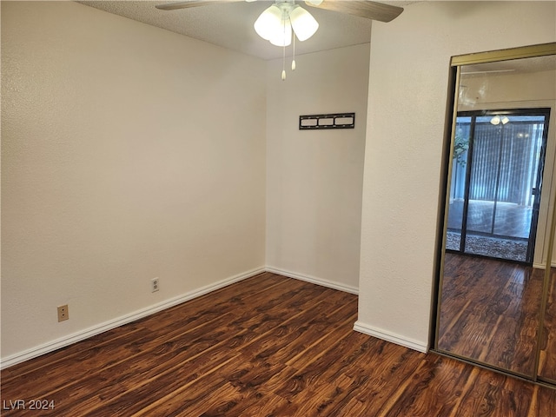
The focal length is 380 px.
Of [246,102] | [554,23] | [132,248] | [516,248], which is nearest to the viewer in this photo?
[554,23]

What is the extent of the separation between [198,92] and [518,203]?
2.77 m

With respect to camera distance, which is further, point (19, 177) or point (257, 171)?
point (257, 171)

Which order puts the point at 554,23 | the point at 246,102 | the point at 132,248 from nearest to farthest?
the point at 554,23 < the point at 132,248 < the point at 246,102

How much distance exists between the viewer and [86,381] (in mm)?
2363

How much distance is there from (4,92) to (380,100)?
251cm

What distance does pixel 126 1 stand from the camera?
2584 millimetres

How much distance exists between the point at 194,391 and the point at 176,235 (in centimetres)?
154

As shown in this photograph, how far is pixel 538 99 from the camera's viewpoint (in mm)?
2299

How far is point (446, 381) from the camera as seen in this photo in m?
2.42

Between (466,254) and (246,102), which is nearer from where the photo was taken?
(466,254)

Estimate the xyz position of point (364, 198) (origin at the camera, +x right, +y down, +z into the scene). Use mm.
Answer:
(678, -78, 2943)

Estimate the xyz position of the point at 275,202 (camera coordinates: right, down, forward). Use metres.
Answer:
(-0.03, -0.07, 4.40)

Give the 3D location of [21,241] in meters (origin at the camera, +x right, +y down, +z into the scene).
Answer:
(-1.71, 0.22, 2.49)

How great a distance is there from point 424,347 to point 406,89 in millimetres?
1878

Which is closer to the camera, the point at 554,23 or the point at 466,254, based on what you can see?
the point at 554,23

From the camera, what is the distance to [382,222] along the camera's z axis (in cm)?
288

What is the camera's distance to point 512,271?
100 inches

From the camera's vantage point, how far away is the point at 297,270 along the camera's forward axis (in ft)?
14.2

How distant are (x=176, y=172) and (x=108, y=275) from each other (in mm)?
1059

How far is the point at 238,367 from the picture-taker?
8.39 feet

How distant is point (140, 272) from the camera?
10.6 feet

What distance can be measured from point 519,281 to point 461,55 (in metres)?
1.55
